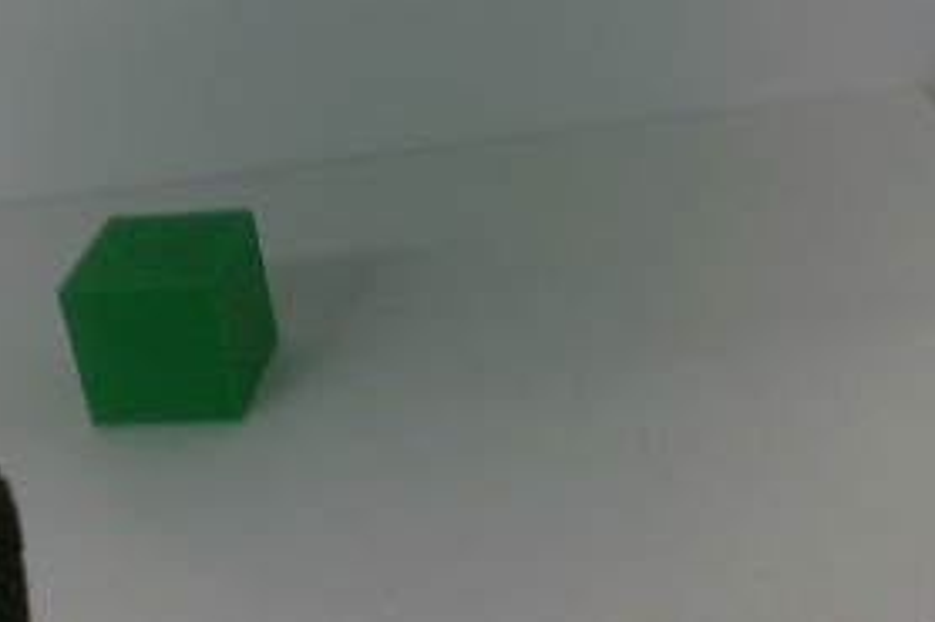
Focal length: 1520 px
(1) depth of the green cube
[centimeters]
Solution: 46.9 cm
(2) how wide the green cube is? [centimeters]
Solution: 6.9 cm
